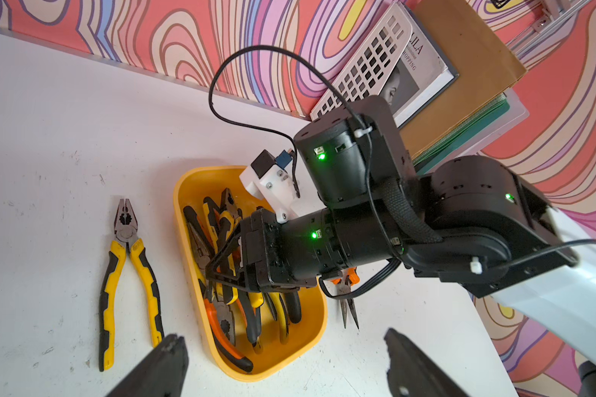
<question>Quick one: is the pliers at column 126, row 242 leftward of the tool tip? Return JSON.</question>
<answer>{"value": true}</answer>
